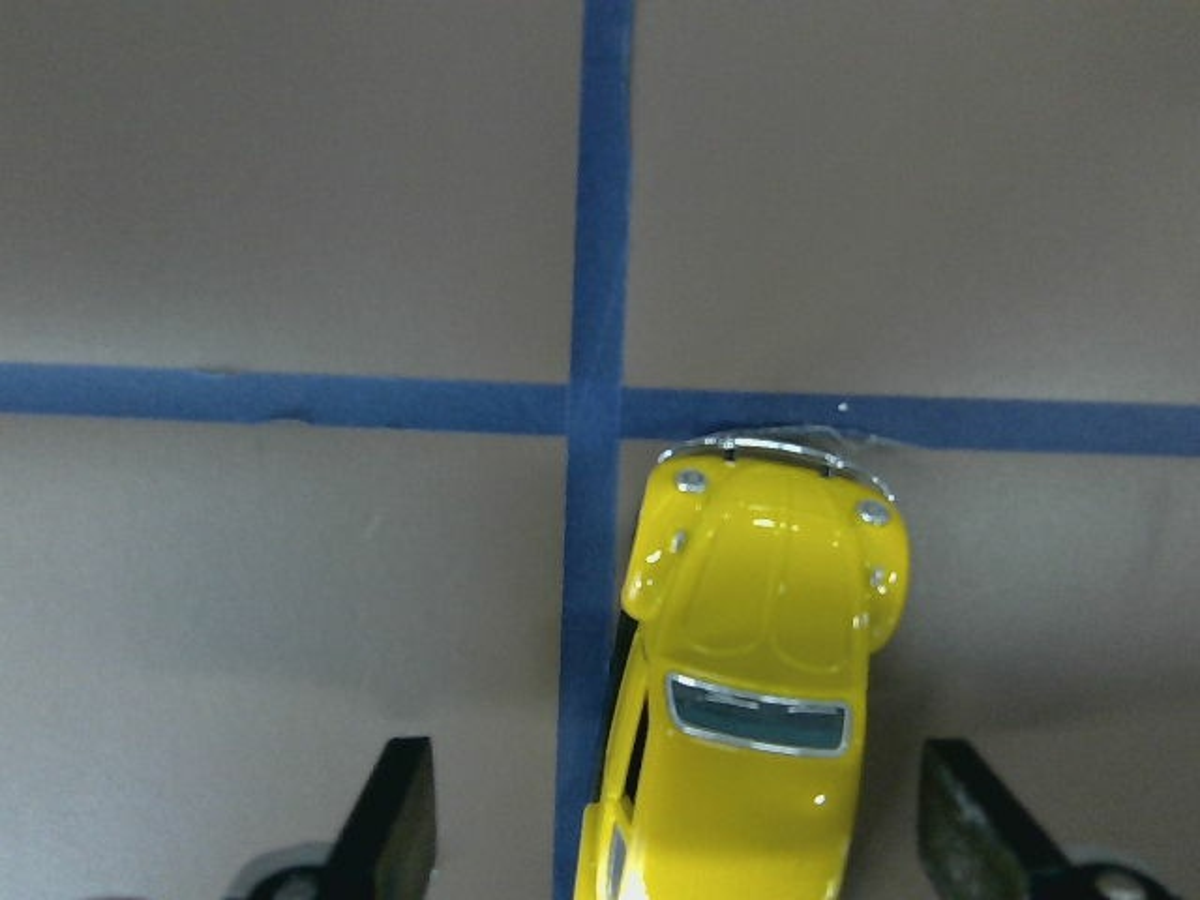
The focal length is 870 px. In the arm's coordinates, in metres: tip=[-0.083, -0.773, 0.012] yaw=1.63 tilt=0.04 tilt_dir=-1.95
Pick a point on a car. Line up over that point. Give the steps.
Car: at (764, 591)
Going straight down, the gripper lands at: (672, 765)
Gap right in the picture ~ 0.014 m
Gap up in the picture ~ 0.037 m
Picture right, in the arm's axes = (cos(yaw), sin(yaw)) = (cos(1.63), sin(1.63)) = (-0.059, 0.998)
Picture up, in the arm's axes = (-sin(yaw), cos(yaw)) = (-0.998, -0.059)
Move = gap right * picture right + gap up * picture up = 0.014 * (-0.059, 0.998) + 0.037 * (-0.998, -0.059) = (-0.038, 0.012) m
New position = tip + move = (-0.083, -0.773) + (-0.038, 0.012) = (-0.121, -0.761) m
Length of the move = sqrt((-0.038)**2 + 0.012**2) = 0.040 m
Lined up to begin with (within 0.02 m)? 0.040 >= 0.02, so no
